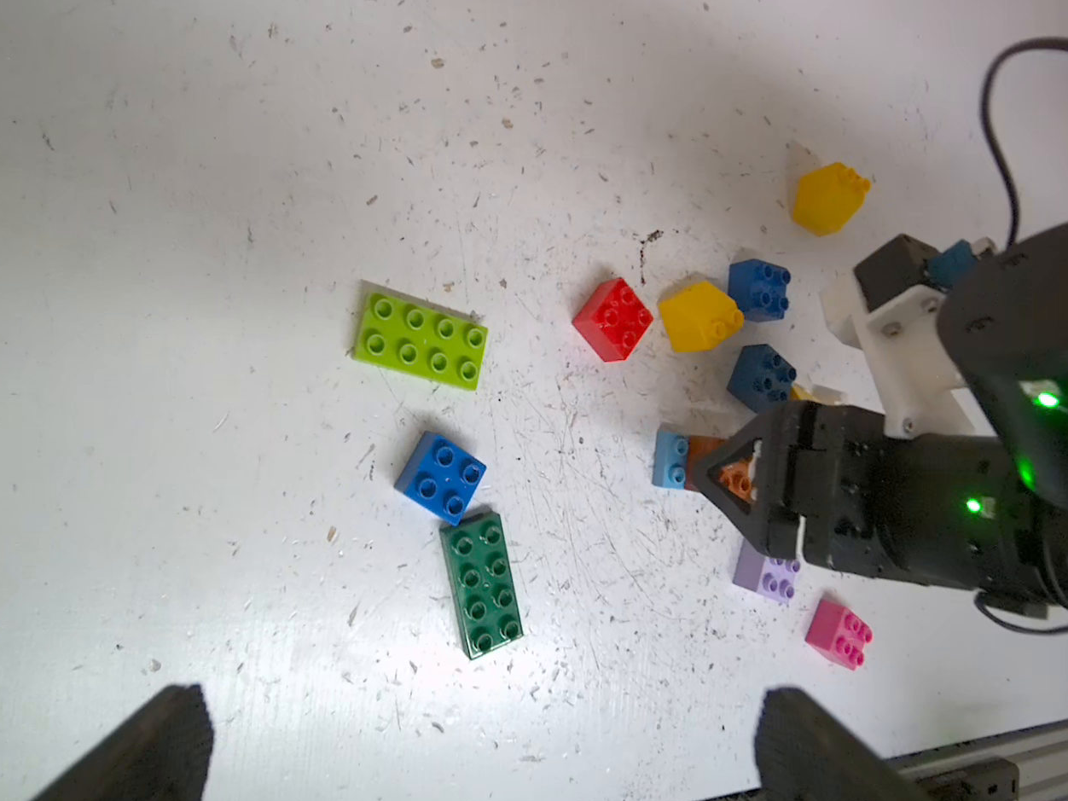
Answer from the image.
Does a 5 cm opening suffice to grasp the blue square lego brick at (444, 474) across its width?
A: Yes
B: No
A: Yes
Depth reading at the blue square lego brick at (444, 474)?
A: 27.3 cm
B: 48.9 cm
A: 27.3 cm
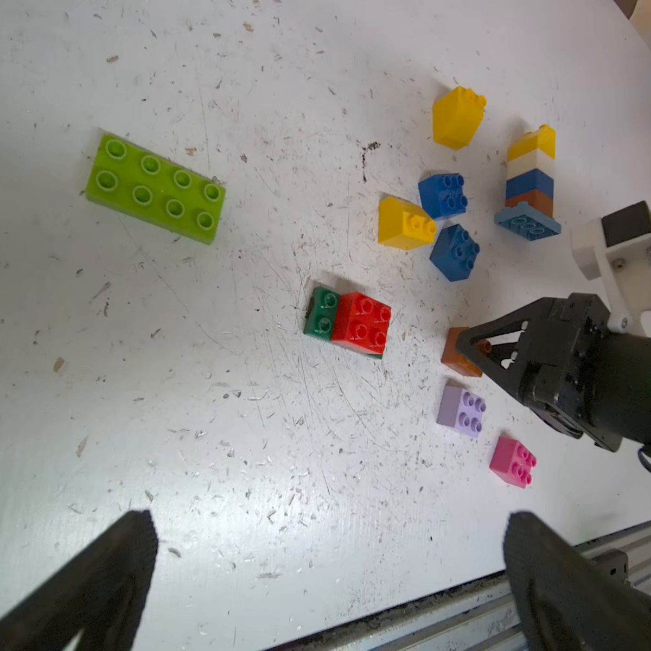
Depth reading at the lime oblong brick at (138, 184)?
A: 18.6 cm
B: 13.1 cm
A: 18.6 cm
